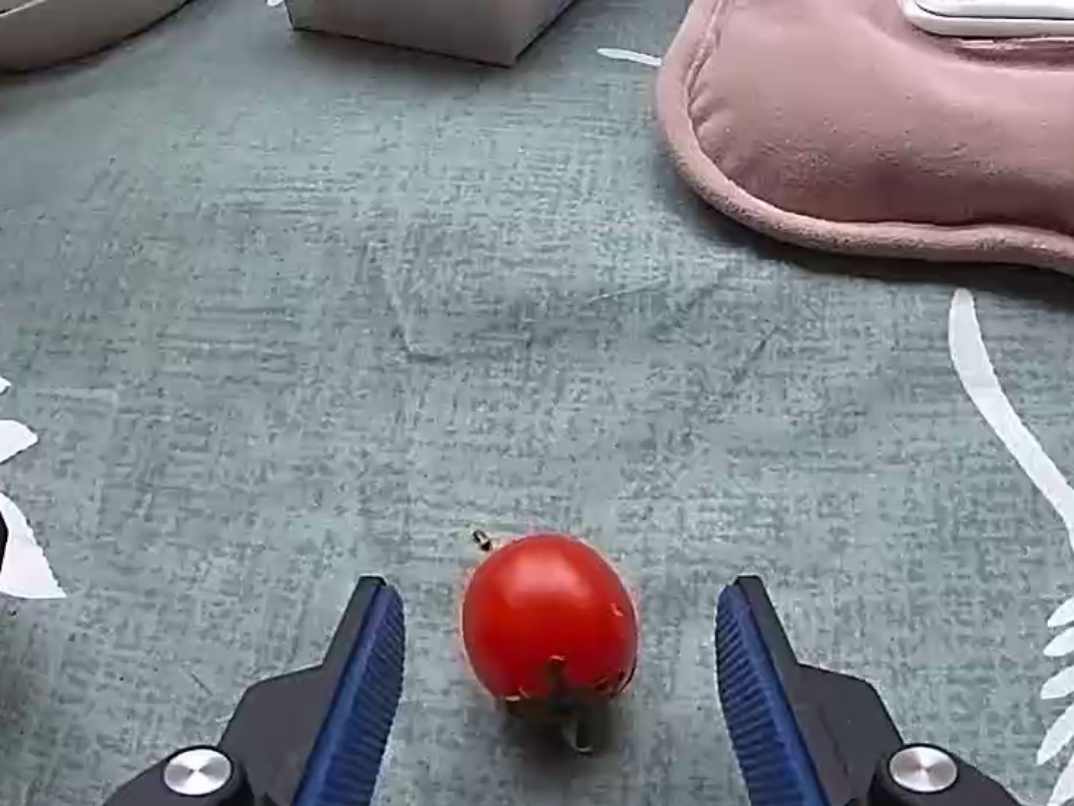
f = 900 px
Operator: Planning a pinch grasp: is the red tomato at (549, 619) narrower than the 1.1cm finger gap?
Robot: no
